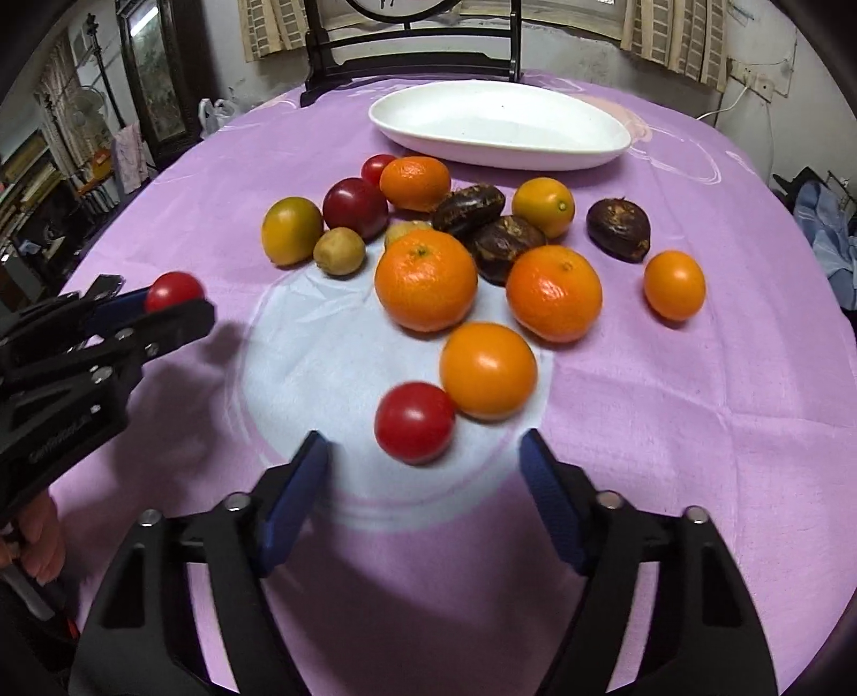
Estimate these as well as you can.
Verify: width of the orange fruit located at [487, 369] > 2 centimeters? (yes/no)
Yes
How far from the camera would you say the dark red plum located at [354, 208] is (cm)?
17.3 centimeters or so.
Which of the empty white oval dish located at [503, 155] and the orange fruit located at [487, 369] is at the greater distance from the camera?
It's the empty white oval dish.
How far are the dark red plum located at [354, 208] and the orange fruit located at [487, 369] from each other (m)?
Close to 0.123 meters.
